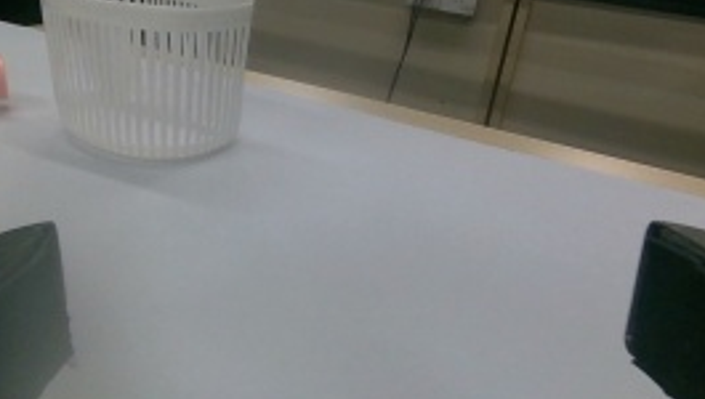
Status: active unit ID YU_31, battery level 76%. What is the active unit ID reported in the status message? The reported active unit ID is YU_31.
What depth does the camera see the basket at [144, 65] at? 30.9 cm
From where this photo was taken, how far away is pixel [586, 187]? 38.7 cm
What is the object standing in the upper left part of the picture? It is a white plastic basket with vertical slots in its sides.
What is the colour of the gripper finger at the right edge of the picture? The gripper finger at the right edge is black.
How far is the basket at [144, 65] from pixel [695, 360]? 29.4 cm
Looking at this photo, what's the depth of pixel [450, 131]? 53.5 cm
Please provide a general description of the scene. The photo shows a pale, mostly empty work surface with a slotted white basket standing on it towards the upper left. Two dark gripper fingers are visible at the left and right edges. Beyond the surface, there is a brownish panelled background with a thin dark cable hanging down.
